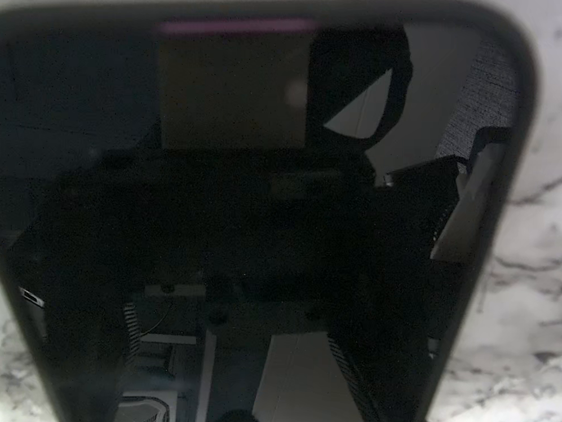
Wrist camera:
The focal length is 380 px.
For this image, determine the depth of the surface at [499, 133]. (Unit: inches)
Depth: 2.6in.
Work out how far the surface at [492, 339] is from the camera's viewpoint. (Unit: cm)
8.8cm.
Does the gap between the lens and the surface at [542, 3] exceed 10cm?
no
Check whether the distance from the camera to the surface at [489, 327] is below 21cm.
yes
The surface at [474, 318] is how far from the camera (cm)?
That's 8.4cm.
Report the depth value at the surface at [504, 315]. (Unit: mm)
The depth is 85mm.
